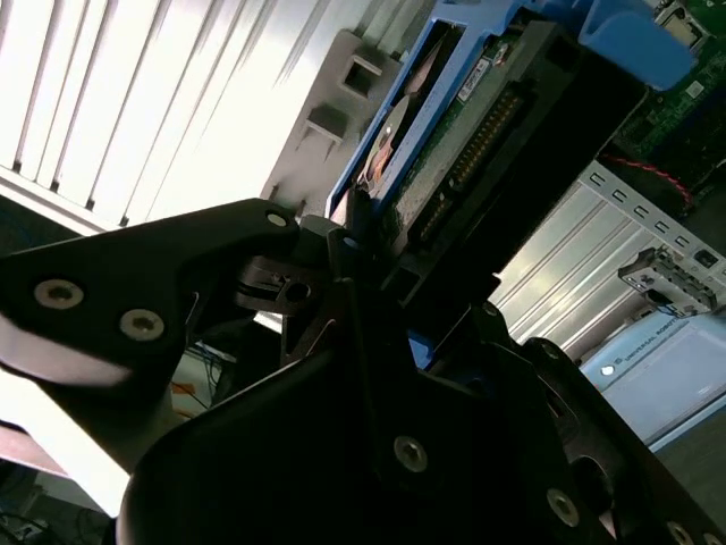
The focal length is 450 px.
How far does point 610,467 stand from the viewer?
0.325 feet

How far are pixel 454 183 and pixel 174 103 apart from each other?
1.369 feet

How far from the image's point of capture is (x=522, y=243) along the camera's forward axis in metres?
0.12

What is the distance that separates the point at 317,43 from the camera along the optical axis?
1.363 ft

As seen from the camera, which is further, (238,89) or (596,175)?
(238,89)

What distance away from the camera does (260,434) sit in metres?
0.07

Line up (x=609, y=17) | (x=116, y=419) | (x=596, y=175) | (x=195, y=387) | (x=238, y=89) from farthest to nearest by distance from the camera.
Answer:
(x=195, y=387), (x=238, y=89), (x=596, y=175), (x=609, y=17), (x=116, y=419)

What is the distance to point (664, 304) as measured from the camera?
0.40 m

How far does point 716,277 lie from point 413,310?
1.096 ft

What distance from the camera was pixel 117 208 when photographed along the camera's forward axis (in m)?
0.51

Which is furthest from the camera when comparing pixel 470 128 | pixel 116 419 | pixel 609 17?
pixel 470 128

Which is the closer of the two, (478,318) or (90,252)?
(90,252)

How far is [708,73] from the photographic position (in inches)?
15.97

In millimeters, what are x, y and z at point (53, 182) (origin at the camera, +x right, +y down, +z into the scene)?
(-342, -97, 493)

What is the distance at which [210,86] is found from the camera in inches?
17.20

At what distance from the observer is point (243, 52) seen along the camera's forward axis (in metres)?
0.42

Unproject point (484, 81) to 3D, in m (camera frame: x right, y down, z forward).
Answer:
(0.032, -0.050, 0.118)

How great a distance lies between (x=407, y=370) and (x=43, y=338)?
0.06m

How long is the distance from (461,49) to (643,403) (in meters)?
0.65

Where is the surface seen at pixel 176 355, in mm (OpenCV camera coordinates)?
(-30, 14, 72)

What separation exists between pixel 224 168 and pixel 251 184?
0.03 metres

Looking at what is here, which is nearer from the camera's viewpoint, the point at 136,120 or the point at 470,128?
the point at 470,128
